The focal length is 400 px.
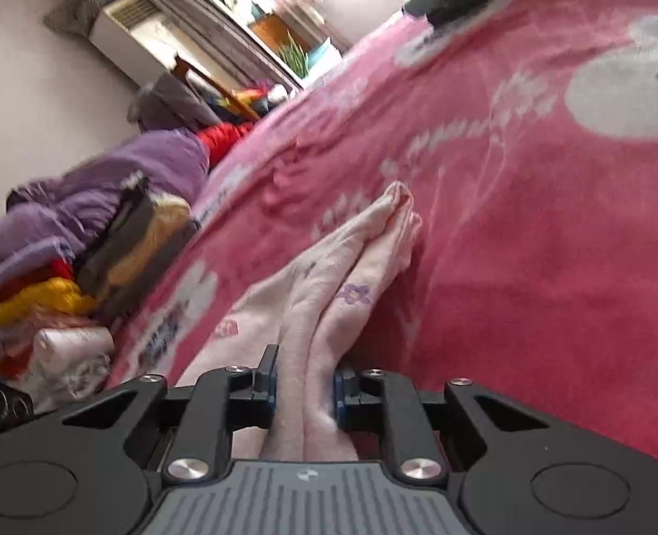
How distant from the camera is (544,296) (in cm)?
12.8

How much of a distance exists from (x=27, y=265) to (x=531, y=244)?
0.718m

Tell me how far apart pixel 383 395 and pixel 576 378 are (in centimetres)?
6.4

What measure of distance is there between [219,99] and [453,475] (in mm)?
1778

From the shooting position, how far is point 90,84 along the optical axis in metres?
1.880

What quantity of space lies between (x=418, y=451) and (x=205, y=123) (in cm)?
168.7

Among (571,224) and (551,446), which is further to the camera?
(571,224)

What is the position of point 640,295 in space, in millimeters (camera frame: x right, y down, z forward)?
(100, 9, 98)

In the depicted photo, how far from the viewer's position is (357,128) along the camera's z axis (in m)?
0.405

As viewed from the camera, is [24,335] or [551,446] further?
[24,335]

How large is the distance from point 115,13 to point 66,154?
909 mm

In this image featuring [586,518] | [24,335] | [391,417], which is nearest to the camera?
[586,518]

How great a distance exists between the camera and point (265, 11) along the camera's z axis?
2.954 m

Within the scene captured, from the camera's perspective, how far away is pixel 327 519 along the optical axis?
47mm

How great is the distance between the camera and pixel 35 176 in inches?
61.44

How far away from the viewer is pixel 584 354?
0.103 meters

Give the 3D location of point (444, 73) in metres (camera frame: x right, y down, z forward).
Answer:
(0.111, -0.180, 0.330)

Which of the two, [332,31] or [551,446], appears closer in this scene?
[551,446]

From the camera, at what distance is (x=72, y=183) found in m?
0.992

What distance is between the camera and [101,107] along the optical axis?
75.22 inches

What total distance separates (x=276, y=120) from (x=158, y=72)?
1.481 m

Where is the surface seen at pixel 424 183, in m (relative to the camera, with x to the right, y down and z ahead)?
(0.060, -0.052, 0.239)

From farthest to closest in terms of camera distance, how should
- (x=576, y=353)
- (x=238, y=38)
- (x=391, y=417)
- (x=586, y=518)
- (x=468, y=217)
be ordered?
1. (x=238, y=38)
2. (x=468, y=217)
3. (x=576, y=353)
4. (x=391, y=417)
5. (x=586, y=518)
